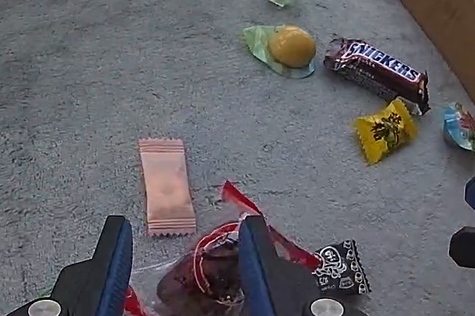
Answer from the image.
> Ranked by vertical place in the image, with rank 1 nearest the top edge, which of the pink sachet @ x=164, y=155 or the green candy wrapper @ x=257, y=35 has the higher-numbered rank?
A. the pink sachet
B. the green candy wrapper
A. the pink sachet
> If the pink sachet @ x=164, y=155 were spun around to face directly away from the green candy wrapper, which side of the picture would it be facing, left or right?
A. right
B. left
B. left
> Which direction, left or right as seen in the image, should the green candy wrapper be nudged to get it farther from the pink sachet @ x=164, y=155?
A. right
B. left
A. right
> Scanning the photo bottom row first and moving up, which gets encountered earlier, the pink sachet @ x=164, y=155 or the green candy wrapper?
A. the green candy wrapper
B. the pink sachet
B. the pink sachet
